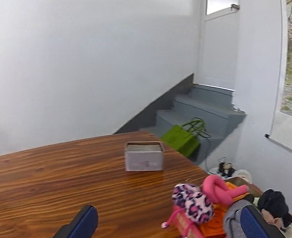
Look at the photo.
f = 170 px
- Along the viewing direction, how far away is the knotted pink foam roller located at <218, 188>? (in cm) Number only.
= 23.5
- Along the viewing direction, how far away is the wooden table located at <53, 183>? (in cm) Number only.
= 40.6
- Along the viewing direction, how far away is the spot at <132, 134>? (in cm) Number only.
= 77.8
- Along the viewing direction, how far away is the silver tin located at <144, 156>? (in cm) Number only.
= 46.6
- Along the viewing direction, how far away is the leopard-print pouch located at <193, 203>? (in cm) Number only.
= 20.9
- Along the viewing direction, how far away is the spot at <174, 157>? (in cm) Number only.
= 56.5
